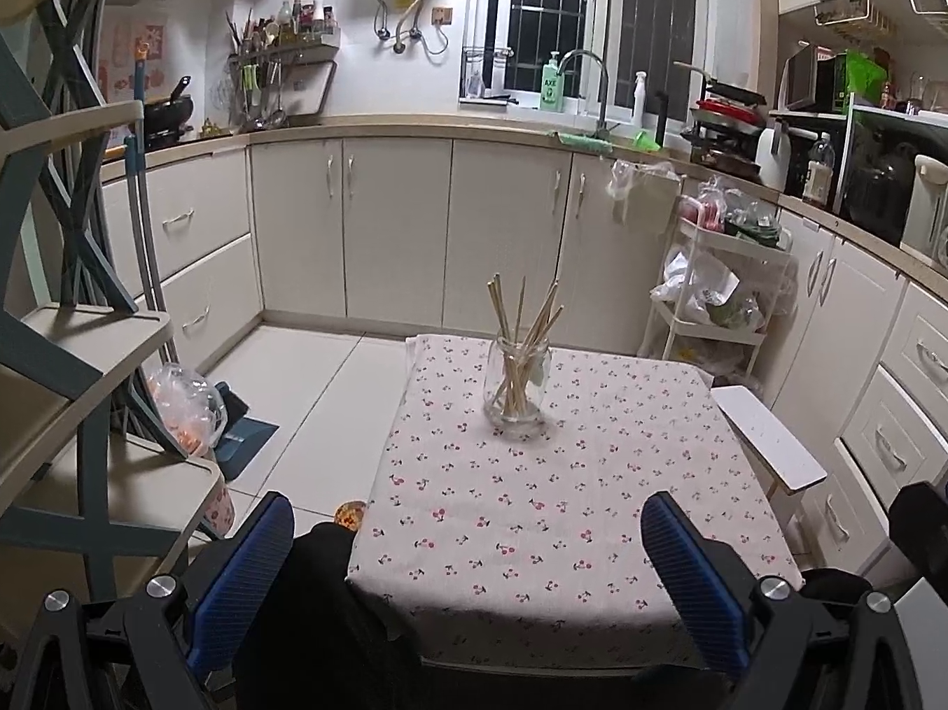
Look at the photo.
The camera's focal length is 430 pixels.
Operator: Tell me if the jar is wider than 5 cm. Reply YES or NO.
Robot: YES.
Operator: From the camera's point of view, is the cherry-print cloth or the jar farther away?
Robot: jar
